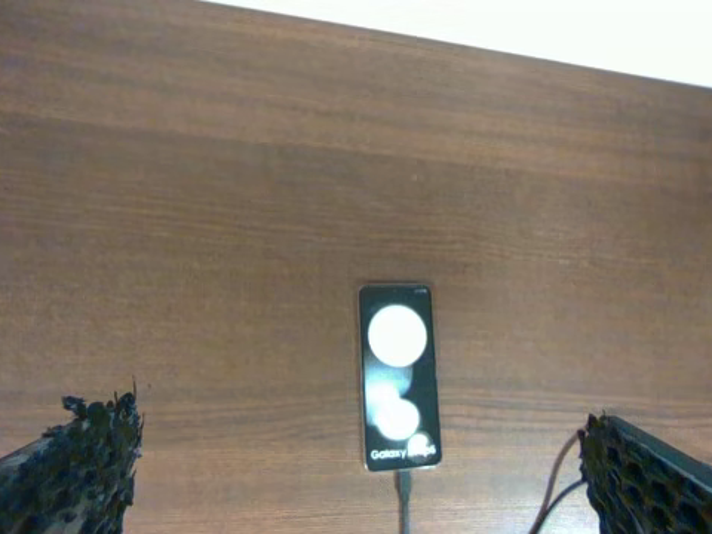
Query: which one closer to camera, the spot at <77, 393> or the spot at <496, 270>?
Result: the spot at <77, 393>
Query: Figure out whether the spot at <92, 249> or the spot at <295, 132> is nearer the camera.
Result: the spot at <92, 249>
Query: how far away is the spot at <295, 132> from the spot at <92, 249>
Round it.
Result: 21 cm
Query: Measure the straight-line distance from the spot at <496, 270> to the spot at <542, 466>. Round it.
Result: 19 cm
Query: What is the distance between the camera and the spot at <542, 466>? Round it.
Result: 45 cm
Query: i need the depth for the spot at <377, 232>
Round it.
Result: 47 cm
Query: Find out if the spot at <94, 230> is farther than 90 cm from the camera
(yes/no)
Result: no
